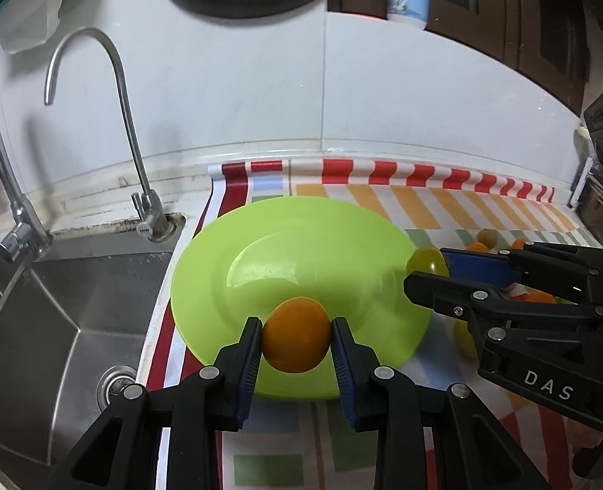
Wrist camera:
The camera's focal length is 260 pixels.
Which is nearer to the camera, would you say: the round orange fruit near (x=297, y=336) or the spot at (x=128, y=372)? The round orange fruit near (x=297, y=336) is nearer the lens.
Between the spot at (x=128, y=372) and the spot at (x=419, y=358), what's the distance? They're about 0.441 m apart.
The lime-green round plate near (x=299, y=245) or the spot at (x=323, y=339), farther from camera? The lime-green round plate near (x=299, y=245) is farther.
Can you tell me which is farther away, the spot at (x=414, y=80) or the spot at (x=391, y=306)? The spot at (x=414, y=80), it's more distant.
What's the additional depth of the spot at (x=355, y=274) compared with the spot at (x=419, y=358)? About 0.059 m.
